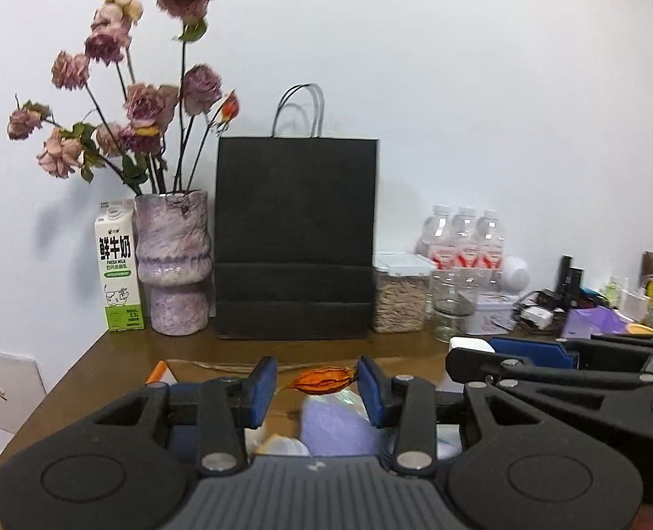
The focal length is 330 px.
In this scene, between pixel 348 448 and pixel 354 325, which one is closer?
pixel 348 448

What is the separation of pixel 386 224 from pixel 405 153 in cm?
15.0

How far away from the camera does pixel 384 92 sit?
59.1 centimetres

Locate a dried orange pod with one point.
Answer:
(323, 381)

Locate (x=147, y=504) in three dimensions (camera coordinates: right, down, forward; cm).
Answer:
(-3.0, 4.0, 3.9)

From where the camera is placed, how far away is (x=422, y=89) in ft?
1.956

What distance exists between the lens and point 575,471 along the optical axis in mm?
43

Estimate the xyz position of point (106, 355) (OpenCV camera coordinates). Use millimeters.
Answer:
(-359, 144, 445)

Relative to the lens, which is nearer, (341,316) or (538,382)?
(538,382)

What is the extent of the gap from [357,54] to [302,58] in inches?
4.25

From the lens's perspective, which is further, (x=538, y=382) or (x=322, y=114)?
(x=322, y=114)

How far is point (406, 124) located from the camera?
2.006ft

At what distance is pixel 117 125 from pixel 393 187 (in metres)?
0.527

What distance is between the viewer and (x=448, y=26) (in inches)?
22.15

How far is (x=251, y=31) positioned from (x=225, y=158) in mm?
295

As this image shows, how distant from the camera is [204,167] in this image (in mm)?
578

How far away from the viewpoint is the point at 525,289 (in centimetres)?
73.5

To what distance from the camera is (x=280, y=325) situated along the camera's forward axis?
0.549 metres
